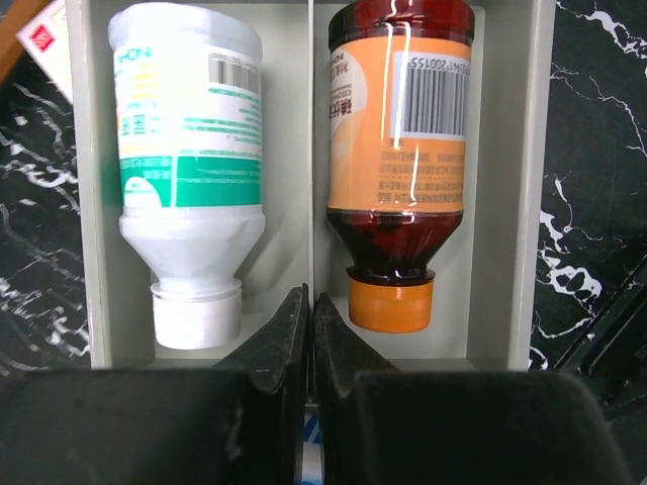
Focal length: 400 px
Please tell me the depth of the green label at (187, 151) as seen from the camera. Roughly is fine. Say it as you would aloud.
Answer:
Eleven centimetres
Estimate the distance from the camera to the tray at (520, 202). Roughly is fine. Say it as you would aloud.
Answer:
Twelve centimetres
Camera distance of the spot at (179, 380)? Roughly is fine. Say it as you would aloud.
Answer:
Three centimetres
At what distance from the camera does the spot at (479, 223) appear? Roughly is fine. Say it as you would aloud.
Answer:
Fifteen centimetres
Tell me the distance from the camera to the orange cap at (390, 307). Roughly is fine. Say it as you would aloud.
Answer:
Twelve centimetres
Can you estimate how far the green label at (187, 151) is from the tray at (520, 202)? Roughly is fine. Say it as you would aloud.
Answer:
Ten centimetres
Order the spot at (40, 95) and the spot at (269, 75) by distance to the camera: which is closest?
Answer:
The spot at (269, 75)
